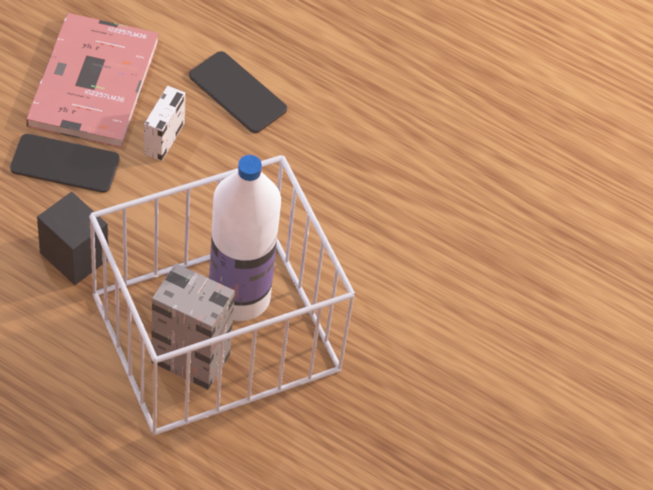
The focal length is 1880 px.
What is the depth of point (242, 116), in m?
2.809
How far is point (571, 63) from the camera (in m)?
2.929
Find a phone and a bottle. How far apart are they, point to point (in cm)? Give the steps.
Phone: pixel (64, 162), depth ≈ 273.6 cm
Bottle: pixel (245, 237), depth ≈ 244.7 cm
Gap across the image ≈ 29.6 cm
Depth gap = 273.6 − 244.7 = 28.9 cm
Straight-line distance = √(gap across the image² + depth gap²) = √(29.6² + 28.9²) = 41.4 cm
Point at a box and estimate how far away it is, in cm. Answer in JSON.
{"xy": [191, 322], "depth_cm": 243.5}
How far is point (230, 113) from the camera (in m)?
2.815
